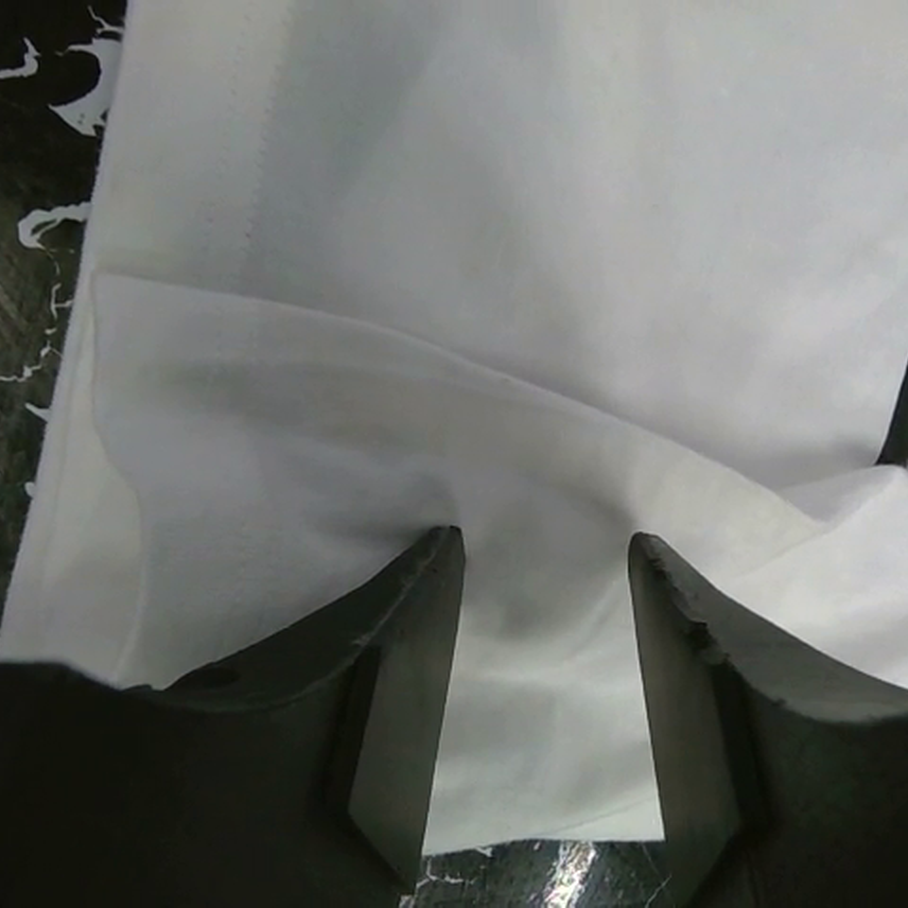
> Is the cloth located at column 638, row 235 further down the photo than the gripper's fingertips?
No.
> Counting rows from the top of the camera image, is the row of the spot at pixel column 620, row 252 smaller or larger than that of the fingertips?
The row number is smaller for the spot at pixel column 620, row 252.
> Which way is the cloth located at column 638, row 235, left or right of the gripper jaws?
For the cloth located at column 638, row 235, it's right.
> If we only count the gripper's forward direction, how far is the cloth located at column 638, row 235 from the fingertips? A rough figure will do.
The cloth located at column 638, row 235 is 0.05 m ahead.
